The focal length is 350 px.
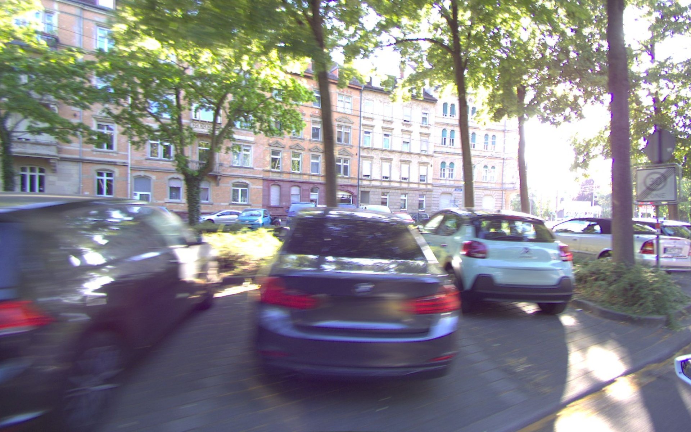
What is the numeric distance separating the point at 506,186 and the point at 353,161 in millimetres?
23522

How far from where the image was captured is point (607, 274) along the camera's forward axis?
6071 mm

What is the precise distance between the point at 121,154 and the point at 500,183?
151ft

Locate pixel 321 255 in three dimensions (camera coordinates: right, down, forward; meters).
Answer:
(-0.21, 0.29, 2.84)

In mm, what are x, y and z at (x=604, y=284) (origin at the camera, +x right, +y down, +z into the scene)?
(4165, 1032, 5759)

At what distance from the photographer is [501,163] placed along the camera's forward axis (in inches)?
1995

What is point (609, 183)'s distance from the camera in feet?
21.3

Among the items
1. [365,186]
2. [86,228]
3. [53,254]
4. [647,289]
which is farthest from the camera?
[365,186]

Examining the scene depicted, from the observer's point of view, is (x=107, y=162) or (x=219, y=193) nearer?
(x=107, y=162)

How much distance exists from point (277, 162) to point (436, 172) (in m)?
20.8

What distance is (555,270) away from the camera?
15.8 ft

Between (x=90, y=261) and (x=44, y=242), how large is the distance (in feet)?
1.08

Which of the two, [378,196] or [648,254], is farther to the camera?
[378,196]

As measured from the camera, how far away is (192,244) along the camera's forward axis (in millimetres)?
4133

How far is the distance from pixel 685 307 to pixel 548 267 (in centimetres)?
320

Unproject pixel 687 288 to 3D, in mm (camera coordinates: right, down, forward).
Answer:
(7112, 1405, 7435)

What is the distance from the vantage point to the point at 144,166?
30.4m

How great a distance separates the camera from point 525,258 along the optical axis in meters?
4.81

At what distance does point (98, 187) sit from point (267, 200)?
16.3m

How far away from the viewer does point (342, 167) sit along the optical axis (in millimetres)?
41329

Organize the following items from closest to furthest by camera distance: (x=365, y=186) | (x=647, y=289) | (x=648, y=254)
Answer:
(x=647, y=289) < (x=648, y=254) < (x=365, y=186)

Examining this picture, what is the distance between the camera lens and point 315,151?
39.3 metres
